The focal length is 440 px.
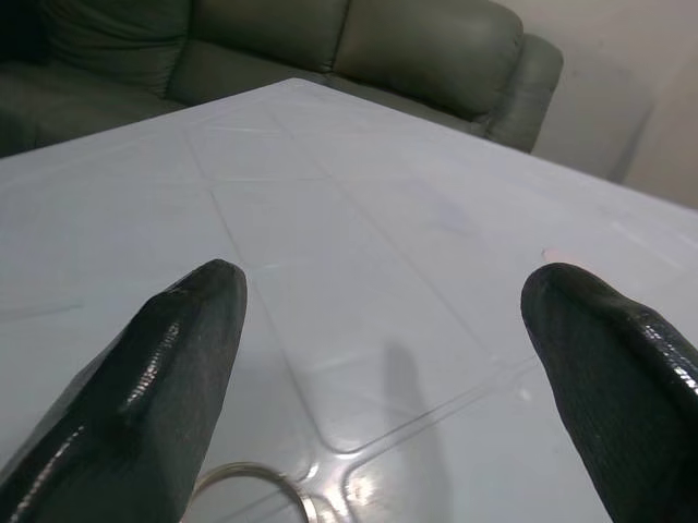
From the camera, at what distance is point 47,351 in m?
0.16

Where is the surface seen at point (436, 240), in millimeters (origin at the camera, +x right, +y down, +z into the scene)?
(65, -11, 331)

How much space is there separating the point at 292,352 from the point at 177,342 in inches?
4.97

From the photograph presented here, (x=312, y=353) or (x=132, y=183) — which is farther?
(x=132, y=183)

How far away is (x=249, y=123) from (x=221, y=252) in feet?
0.81

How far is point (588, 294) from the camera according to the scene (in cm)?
8.1

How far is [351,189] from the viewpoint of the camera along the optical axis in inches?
14.62

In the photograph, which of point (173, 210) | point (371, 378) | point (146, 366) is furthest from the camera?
point (173, 210)

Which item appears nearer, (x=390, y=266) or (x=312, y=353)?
(x=312, y=353)

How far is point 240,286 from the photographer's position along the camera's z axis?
0.10 metres

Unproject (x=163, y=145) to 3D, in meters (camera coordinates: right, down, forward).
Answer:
(-0.142, -0.083, 0.340)

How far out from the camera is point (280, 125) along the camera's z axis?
473mm

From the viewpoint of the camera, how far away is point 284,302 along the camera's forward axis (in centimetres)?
21.7

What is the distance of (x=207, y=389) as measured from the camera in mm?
77

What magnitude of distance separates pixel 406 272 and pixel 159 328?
218 mm

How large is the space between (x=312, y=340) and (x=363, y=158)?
29.2 centimetres

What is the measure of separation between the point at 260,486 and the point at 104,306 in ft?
0.33

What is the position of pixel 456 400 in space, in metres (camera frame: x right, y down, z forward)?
(0.046, 0.062, 0.190)

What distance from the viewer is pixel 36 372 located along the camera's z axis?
0.487ft

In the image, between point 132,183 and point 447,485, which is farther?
point 132,183

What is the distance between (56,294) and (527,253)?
0.32m

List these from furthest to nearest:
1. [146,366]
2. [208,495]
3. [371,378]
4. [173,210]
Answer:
[173,210] → [371,378] → [208,495] → [146,366]

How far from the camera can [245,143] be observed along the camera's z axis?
39.7cm
